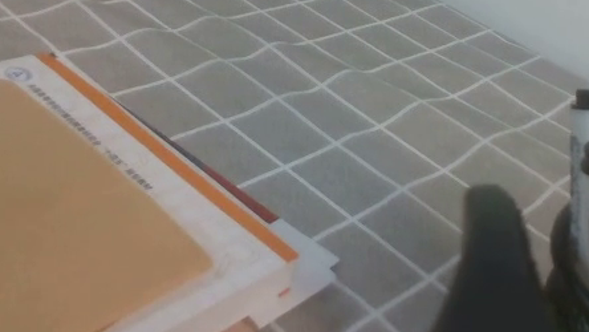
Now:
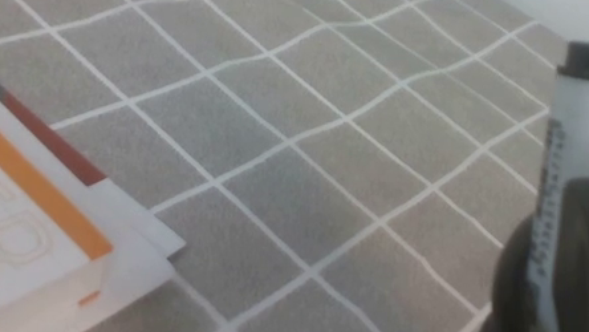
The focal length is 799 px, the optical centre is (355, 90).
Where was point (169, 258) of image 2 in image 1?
[330, 268]
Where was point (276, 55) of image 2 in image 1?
[385, 127]
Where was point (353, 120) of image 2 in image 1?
[449, 171]
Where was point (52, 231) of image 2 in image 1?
[259, 246]
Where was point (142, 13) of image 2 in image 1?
[285, 104]
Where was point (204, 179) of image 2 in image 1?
[345, 218]
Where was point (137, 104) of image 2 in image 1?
[291, 168]
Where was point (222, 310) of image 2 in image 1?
[370, 302]
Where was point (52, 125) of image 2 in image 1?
[238, 185]
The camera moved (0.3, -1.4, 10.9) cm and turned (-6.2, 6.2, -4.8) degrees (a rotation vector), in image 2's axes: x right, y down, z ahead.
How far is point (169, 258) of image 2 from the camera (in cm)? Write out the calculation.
In image 1: (330, 268)
Lens distortion: small
Without the rotation = (330, 268) rotated by (6.2, -6.2, 4.8) degrees = (233, 174)
Parallax in y = 174 - 258 = -84 px
Pixels from centre = 174 - 90 = 84 px
Depth = (focal length * move down - pixels from centre * move ahead) / parallax = (799 * (-1.4) - 84 * 10.9) / (-84) = (-1118.6 - 915.6) / (-84) = -2034.2 / (-84) = 24.2 cm
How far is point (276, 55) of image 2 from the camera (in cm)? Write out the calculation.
In image 1: (385, 127)
Lens distortion: small
Without the rotation = (385, 127) rotated by (6.2, -6.2, 4.8) degrees = (299, 39)
Parallax in x = 299 - 276 = 23 px
Pixels from centre = 299 - 355 = -56 px
Depth = (focal length * move right - pixels from centre * move ahead) / parallax = (799 * 0.3 - (-56) * 10.9) / 23 = (239.7 - (-610.4)) / 23 = 850.1 / 23 = 37.0 cm
